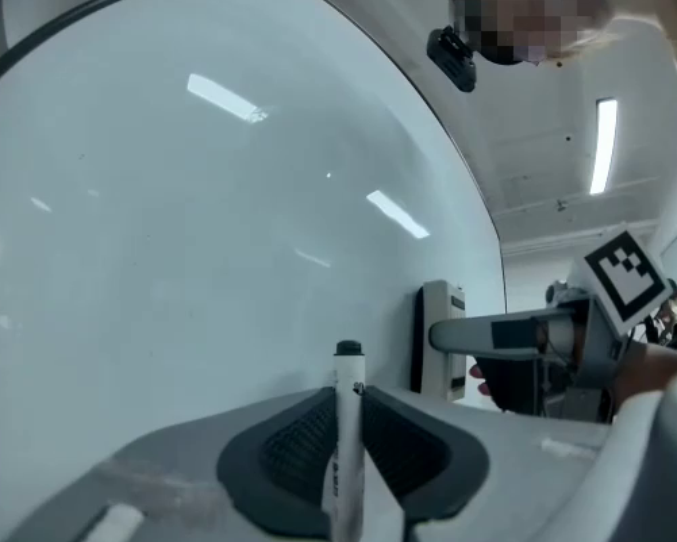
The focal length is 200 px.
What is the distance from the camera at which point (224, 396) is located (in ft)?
0.25

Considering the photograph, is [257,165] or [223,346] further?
[257,165]

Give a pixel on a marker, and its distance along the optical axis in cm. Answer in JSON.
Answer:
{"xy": [346, 453], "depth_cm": 9.2}

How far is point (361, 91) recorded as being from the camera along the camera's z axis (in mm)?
193

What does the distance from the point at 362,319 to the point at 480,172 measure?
2.41m

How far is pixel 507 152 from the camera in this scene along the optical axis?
150.6 centimetres

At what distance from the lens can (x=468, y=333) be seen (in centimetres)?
13.2

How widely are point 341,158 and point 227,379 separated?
164 millimetres

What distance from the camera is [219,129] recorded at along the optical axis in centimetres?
9.0

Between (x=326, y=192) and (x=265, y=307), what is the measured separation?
86mm

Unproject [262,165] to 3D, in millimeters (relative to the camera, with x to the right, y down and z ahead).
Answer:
(-43, -61, 106)

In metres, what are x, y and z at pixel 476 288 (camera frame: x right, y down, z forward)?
(0.278, 0.033, 0.364)

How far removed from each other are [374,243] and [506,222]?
9.355 feet

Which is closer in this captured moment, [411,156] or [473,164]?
[411,156]

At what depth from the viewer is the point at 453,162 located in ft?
1.32

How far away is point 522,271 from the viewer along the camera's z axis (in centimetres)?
176.0

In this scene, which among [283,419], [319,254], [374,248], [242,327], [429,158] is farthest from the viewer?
[429,158]

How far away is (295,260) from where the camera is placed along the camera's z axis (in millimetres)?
113
